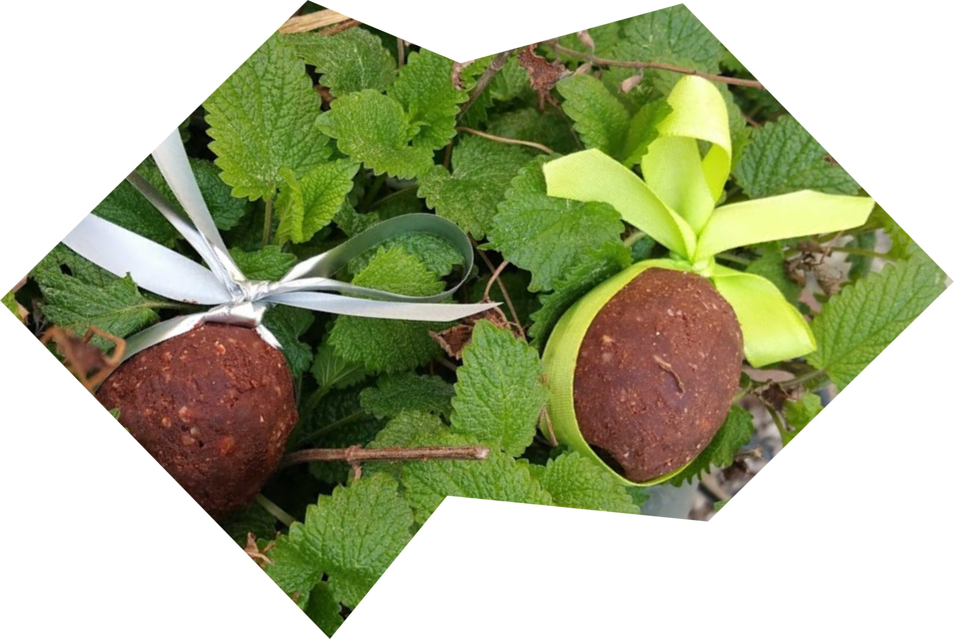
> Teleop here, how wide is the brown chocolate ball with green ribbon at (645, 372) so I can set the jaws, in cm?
4.2 cm
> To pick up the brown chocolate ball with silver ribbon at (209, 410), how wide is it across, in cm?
3.7 cm
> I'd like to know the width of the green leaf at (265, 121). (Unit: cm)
2.8 cm
